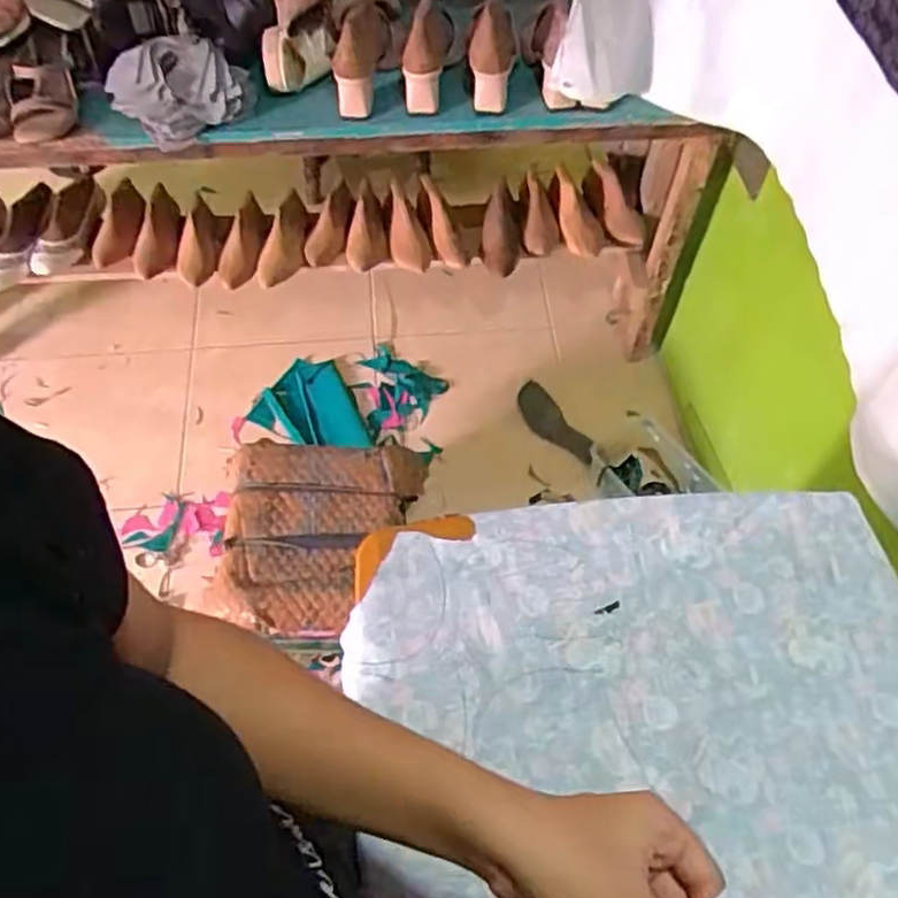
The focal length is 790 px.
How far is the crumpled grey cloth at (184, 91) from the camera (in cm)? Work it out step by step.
Opposite edges: (133, 47), (217, 127)
True span: about 17.1 cm
Span in the image = sqrt((217 - 133)^2 + (127 - 47)^2) = 116 px
Distance from the camera = focal length * true span / span in the image = 790 * 17.1 / 116 = 116.5 cm
